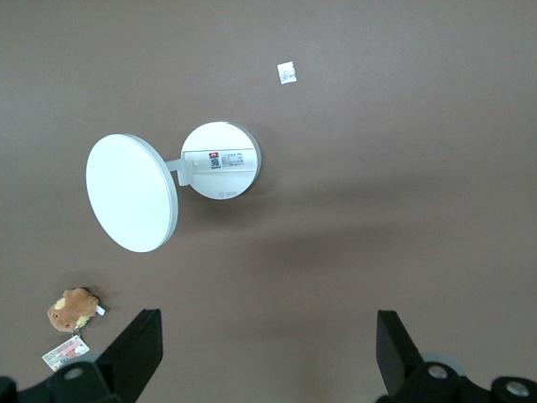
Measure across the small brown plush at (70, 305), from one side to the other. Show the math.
Real size ≈ 6.3 cm
Edge pixels: (63, 294), (84, 324)
Size in pixels = √((84 - 63)² + (324 - 294)²) = 37 px
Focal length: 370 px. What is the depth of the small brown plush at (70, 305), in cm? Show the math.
Depth = focal length · real size / size in pixels = 370 · 6.3 / 37 = 63.0 cm
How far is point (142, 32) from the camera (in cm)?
55.7
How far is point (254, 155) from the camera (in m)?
0.547
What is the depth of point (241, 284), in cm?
61.5
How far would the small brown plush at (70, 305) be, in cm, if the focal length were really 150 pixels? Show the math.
Depth = focal length · real size / size in pixels = 150 · 6.3 / 37 = 25.5 cm
